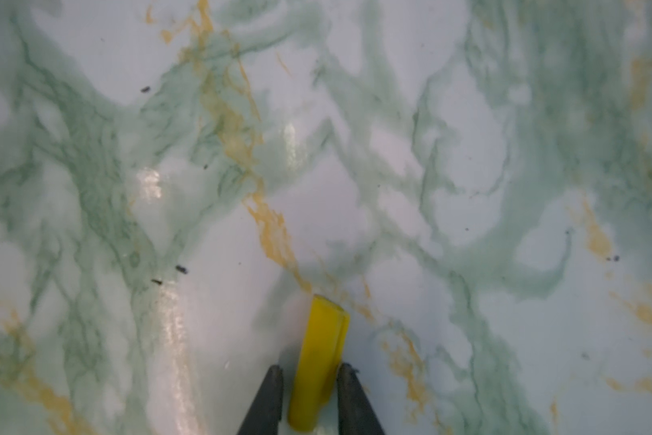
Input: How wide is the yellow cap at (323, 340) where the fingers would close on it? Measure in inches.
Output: 0.5 inches.
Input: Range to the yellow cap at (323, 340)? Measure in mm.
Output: 91 millimetres.
